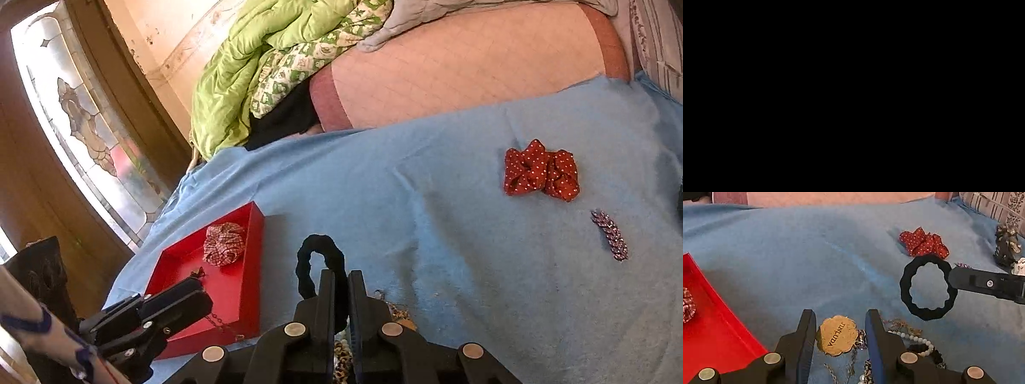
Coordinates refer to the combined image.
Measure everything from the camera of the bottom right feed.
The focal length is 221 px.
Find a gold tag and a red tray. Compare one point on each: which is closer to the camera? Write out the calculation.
Gold tag: at (834, 335), depth ~ 11.5 cm
Red tray: at (728, 317), depth ~ 21.5 cm
Depths: 11.5 < 21.5
Closer: gold tag
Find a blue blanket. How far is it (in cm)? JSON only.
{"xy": [778, 263], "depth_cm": 33.7}
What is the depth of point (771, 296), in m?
0.275
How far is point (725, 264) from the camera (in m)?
0.316
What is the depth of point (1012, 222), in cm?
56.4
